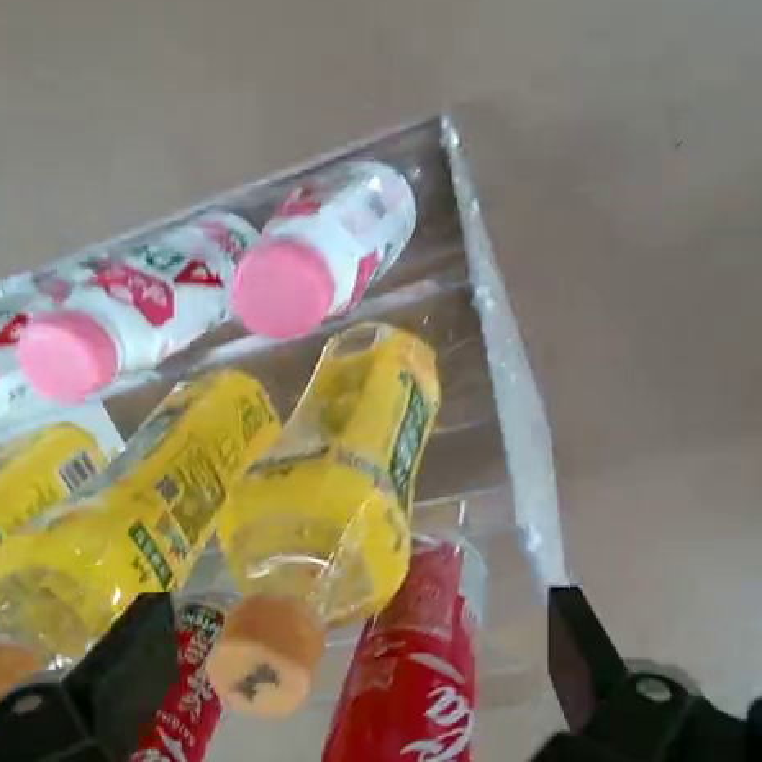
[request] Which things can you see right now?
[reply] I see white bottles with pink caps, yellow bottles with orange caps, red drink containers, a clear rack and my black gripper fingers.
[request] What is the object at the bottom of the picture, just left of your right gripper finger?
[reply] A red Coca-Cola drink container
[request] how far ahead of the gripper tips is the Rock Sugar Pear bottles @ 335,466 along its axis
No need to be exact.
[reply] Around 6 centimeters
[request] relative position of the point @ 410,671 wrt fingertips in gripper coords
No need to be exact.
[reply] Right by 1 centimeter / down by 6 centimeters / forward by 6 centimeters
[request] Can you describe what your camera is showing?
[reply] Several drinks lie in rows on a clear tiered rack above a plain beige-grey surface, with my two black gripper fingers at the bottom of the view.
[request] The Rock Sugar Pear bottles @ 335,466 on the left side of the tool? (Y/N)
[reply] Y
